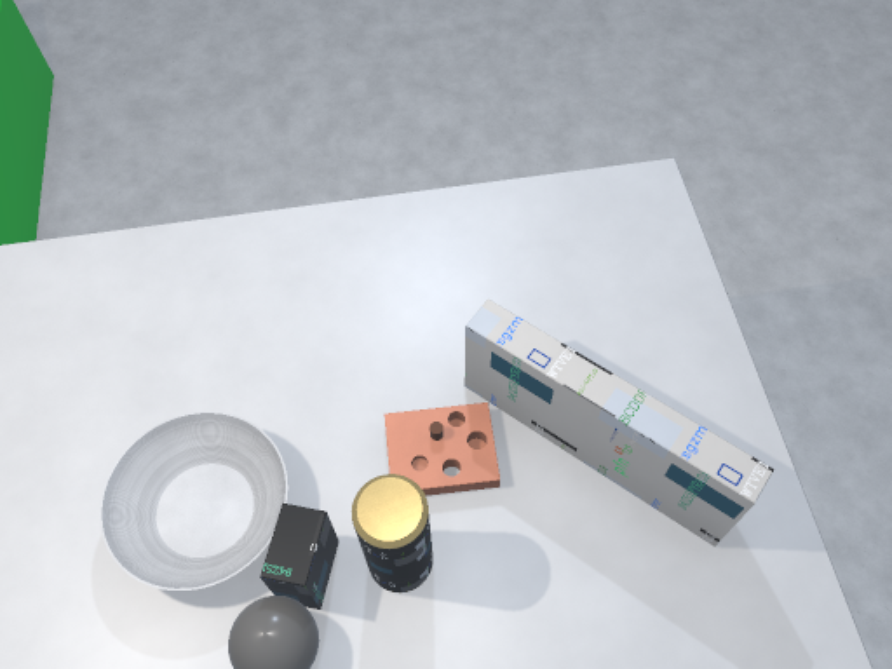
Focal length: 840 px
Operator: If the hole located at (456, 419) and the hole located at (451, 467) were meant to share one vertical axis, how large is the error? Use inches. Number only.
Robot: 1.8
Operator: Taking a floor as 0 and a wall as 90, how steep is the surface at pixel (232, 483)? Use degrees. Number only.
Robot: 0
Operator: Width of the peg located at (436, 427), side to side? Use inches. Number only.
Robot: 0.5
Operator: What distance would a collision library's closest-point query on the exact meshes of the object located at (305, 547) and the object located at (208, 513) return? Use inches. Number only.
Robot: 0.3
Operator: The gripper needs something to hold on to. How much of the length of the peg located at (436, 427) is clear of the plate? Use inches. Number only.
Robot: 0.6
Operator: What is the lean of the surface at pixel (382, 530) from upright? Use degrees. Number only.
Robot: 89
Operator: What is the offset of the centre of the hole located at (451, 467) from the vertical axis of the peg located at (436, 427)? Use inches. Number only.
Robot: 1.3
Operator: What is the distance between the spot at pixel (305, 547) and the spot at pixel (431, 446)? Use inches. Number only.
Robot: 5.9
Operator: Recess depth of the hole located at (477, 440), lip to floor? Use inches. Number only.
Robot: 0.7
